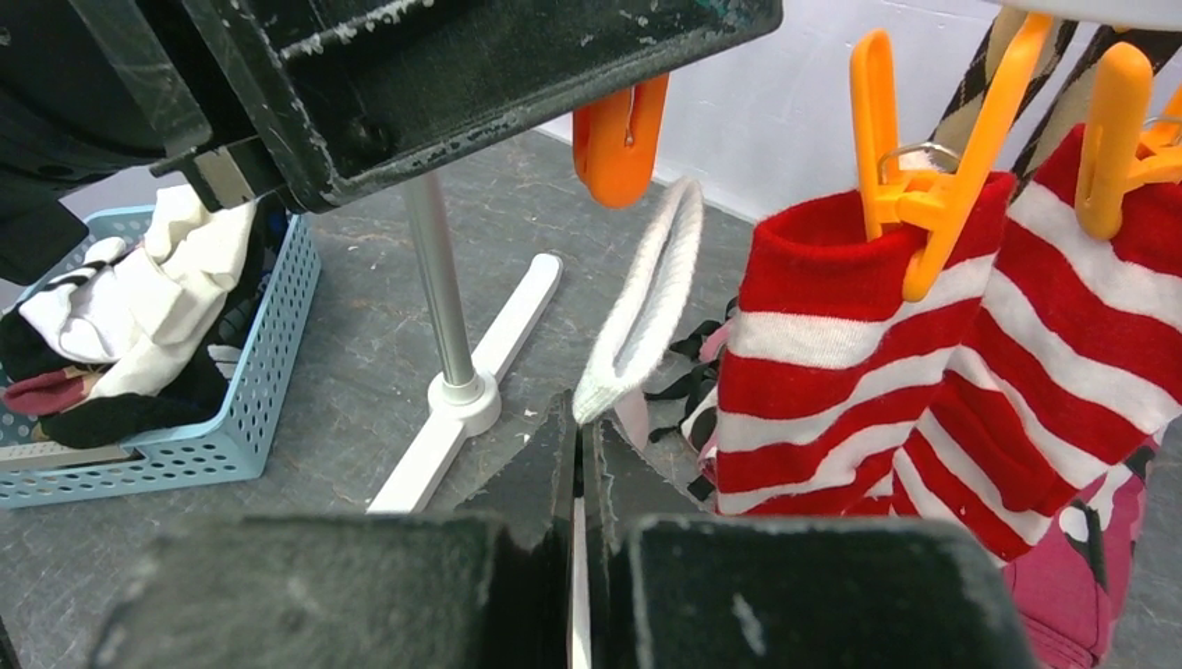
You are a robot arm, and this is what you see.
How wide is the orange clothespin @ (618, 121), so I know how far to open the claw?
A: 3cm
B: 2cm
B: 2cm
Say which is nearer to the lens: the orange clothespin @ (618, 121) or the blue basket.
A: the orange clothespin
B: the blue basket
A: the orange clothespin
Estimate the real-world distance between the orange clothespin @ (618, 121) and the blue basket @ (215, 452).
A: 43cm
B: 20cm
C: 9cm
A: 43cm
